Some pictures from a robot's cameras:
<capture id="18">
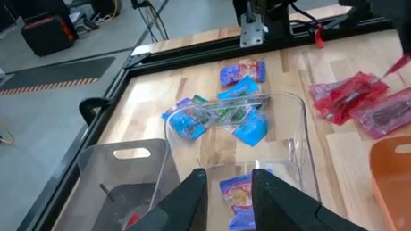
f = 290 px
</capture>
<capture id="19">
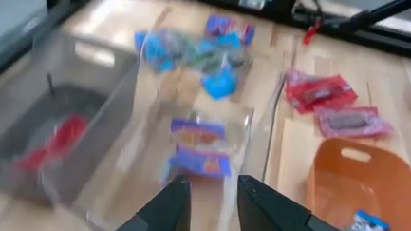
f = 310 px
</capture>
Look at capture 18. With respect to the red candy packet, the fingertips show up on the left side of the frame.
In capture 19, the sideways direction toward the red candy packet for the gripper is right.
